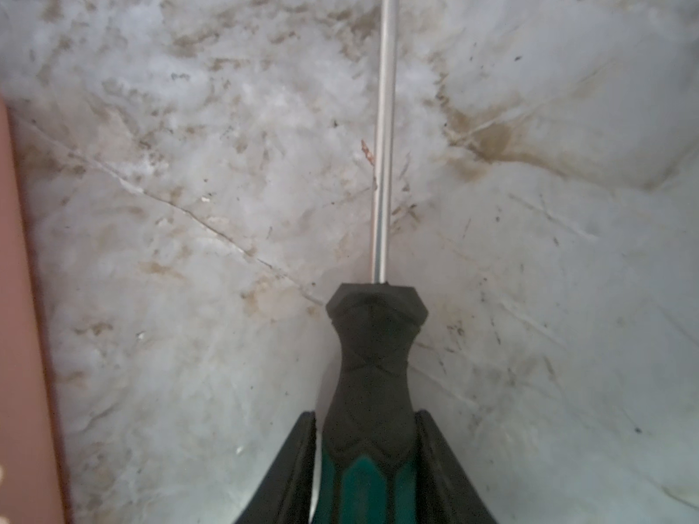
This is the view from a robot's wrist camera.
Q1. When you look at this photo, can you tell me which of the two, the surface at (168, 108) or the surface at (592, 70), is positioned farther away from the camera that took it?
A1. surface at (168, 108)

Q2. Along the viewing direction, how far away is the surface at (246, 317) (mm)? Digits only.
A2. 107

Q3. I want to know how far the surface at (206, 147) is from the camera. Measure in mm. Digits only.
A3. 112

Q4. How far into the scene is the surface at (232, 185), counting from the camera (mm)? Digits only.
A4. 110

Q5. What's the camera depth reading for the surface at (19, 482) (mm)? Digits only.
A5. 102

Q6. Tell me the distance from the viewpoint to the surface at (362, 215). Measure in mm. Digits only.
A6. 102

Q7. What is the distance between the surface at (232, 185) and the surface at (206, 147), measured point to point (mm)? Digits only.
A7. 17

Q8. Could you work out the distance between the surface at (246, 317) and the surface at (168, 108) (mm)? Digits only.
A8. 81

